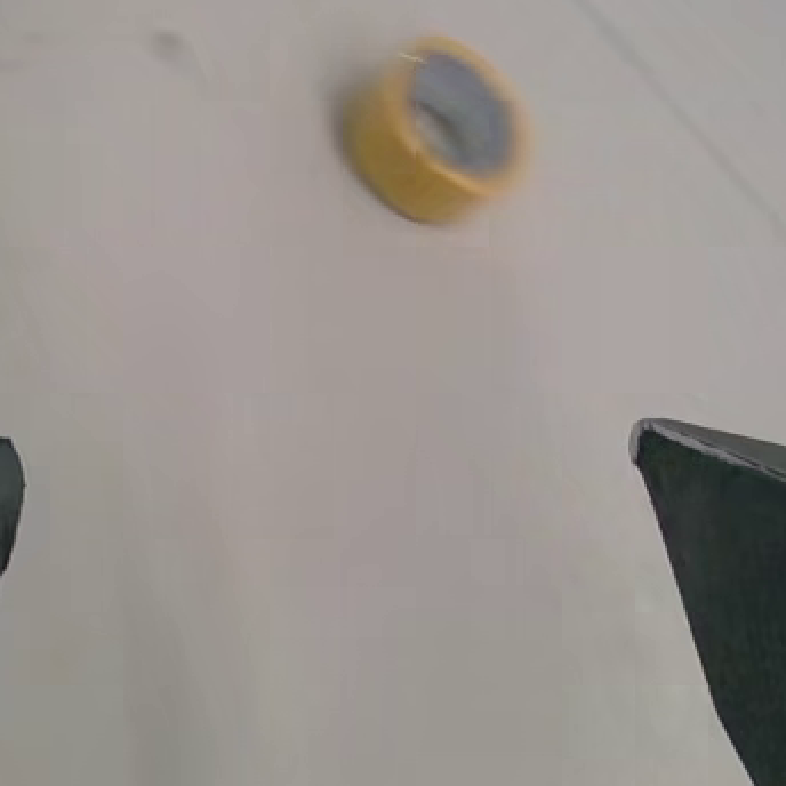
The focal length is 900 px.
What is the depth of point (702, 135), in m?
0.286
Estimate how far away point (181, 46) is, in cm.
20.4
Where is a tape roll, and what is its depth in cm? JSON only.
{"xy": [435, 129], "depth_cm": 21.5}
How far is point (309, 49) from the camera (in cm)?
22.2
